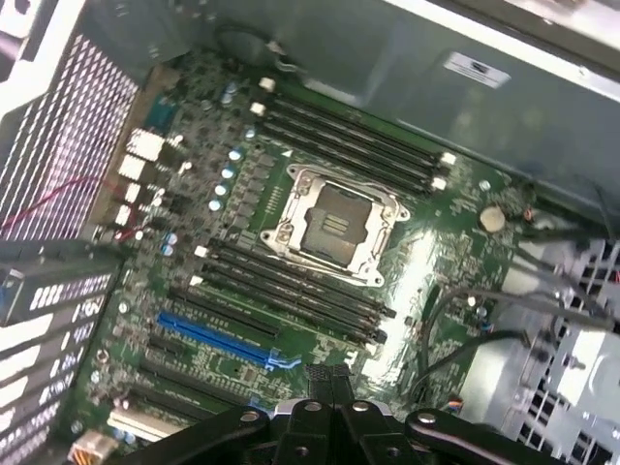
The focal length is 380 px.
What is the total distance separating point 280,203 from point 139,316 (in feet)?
0.463

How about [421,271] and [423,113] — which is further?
[421,271]

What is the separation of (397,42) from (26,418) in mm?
320

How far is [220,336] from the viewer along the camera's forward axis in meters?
0.288

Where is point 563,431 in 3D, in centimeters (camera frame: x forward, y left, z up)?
(27.6, -18.6, -14.2)

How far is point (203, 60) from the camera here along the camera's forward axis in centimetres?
29.8

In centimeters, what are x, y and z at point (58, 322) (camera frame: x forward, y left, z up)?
(23.7, 15.7, -5.3)

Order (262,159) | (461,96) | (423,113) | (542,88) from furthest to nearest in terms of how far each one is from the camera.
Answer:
1. (262,159)
2. (423,113)
3. (461,96)
4. (542,88)

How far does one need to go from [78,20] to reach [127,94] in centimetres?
8.8

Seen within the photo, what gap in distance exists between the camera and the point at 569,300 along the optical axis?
31.5 cm

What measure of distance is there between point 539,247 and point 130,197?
333 millimetres

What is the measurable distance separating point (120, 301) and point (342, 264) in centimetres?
17.6

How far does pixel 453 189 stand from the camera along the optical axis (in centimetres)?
30.4

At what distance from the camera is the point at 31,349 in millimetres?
220

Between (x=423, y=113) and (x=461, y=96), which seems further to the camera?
(x=423, y=113)

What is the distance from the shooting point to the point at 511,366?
32.0 centimetres

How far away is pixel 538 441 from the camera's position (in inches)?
11.53

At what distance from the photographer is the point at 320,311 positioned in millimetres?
297

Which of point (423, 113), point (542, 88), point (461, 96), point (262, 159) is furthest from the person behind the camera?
point (262, 159)

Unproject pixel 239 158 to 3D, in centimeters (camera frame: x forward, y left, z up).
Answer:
(29.3, 5.3, 6.0)

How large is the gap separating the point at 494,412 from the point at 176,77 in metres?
0.368

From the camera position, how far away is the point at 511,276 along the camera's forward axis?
1.036 ft
